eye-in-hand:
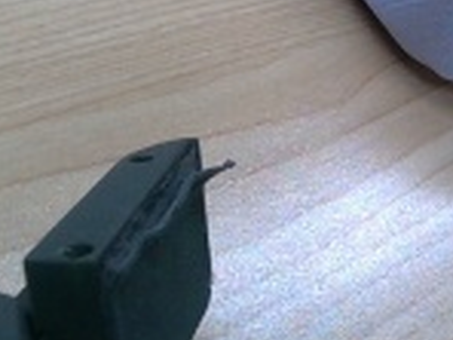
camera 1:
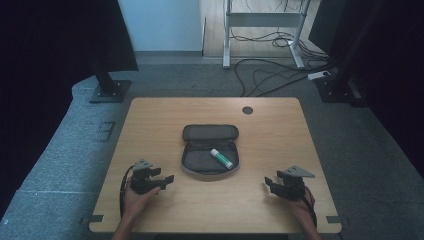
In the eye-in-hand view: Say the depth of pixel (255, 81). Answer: The range from the camera to pixel (255, 81) is 0.155 m.
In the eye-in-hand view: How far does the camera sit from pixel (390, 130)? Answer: The picture puts pixel (390, 130) at a depth of 0.151 m.
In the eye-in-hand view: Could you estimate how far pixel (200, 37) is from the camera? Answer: Along the camera's viewing axis, pixel (200, 37) is 0.159 m out.
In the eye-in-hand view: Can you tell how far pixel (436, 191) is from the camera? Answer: Along the camera's viewing axis, pixel (436, 191) is 0.143 m out.
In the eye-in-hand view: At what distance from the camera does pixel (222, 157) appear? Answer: The estimated depth of pixel (222, 157) from the camera is 0.143 m.
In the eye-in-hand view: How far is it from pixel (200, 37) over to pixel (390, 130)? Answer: The 3D distance between pixel (200, 37) and pixel (390, 130) comes to 0.049 m.
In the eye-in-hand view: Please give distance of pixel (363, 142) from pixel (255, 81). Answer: The actual distance between pixel (363, 142) and pixel (255, 81) is close to 0.028 m.
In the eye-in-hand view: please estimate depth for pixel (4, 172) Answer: From where the picture was taken, pixel (4, 172) is about 0.137 m away.
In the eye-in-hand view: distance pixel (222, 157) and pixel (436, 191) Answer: Taking depth into account, pixel (222, 157) and pixel (436, 191) are 0.048 m apart.
